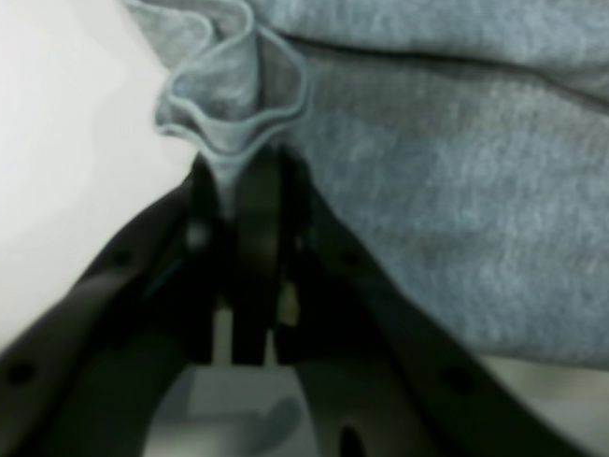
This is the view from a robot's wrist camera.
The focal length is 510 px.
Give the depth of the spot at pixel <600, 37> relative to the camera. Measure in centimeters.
15.6 centimeters.

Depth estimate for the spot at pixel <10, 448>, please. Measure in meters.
0.051 meters.

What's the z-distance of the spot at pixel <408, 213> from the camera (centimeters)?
14.9 centimeters.

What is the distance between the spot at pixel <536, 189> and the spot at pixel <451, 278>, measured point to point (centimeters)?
3.8 centimeters.

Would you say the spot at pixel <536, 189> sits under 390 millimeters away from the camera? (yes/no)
Yes.

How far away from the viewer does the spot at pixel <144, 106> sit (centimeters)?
12.6 centimeters.

